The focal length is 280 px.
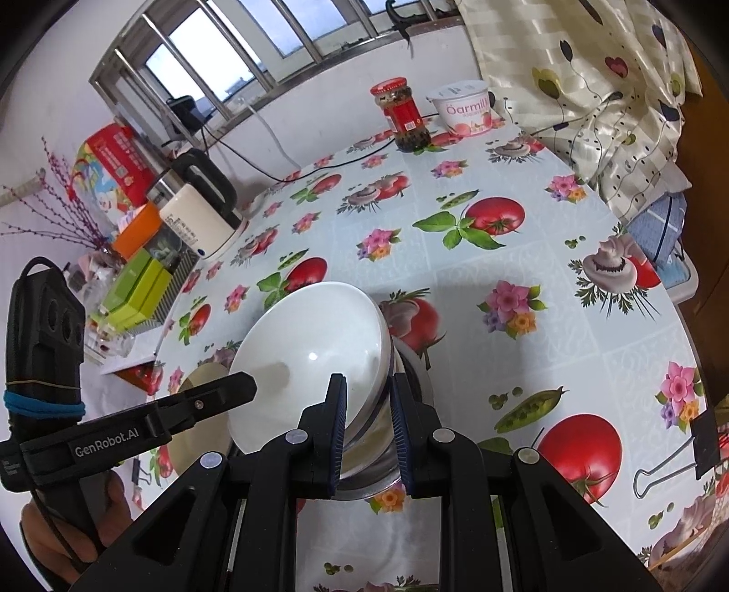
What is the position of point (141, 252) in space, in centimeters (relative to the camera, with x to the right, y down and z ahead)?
(-56.8, -14.7, 54.0)

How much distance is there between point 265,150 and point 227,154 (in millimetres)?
116

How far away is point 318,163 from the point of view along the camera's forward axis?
0.602m

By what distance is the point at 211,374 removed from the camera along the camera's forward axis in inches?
11.59

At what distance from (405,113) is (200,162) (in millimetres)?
390

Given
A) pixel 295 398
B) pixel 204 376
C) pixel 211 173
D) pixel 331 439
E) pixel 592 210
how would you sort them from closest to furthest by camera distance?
1. pixel 331 439
2. pixel 295 398
3. pixel 592 210
4. pixel 204 376
5. pixel 211 173

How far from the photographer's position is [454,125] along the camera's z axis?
389 millimetres

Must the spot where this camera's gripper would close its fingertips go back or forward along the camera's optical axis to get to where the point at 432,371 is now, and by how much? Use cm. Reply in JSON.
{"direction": "forward", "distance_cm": 8.6}

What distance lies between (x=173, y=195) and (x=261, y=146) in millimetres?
284

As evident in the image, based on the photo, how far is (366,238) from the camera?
348mm

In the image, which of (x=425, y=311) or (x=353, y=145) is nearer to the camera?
(x=425, y=311)

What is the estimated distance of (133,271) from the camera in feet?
1.699

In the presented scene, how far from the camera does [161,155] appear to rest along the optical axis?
60.6 centimetres

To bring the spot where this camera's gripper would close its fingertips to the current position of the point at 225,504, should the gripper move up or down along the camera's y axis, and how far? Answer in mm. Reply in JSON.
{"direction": "down", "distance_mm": 20}

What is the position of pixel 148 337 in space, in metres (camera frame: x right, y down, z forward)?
(-0.558, 0.070, 0.568)

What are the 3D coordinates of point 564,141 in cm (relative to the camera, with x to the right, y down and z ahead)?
(37.1, -31.2, 34.9)

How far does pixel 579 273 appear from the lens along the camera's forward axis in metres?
0.193

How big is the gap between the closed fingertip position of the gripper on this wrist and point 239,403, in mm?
76

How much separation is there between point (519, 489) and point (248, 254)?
0.526 m

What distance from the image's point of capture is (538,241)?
0.230m

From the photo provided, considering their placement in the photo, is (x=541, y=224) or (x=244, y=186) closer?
(x=541, y=224)

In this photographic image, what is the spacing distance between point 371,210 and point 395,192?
0.047m

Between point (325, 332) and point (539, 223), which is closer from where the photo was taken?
point (325, 332)

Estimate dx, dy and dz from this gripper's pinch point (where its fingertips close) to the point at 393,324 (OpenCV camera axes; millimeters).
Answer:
(26, -23, 128)

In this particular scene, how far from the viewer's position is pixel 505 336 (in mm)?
201

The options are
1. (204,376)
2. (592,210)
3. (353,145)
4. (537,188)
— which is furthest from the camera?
(353,145)

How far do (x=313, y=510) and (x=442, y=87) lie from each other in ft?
2.110
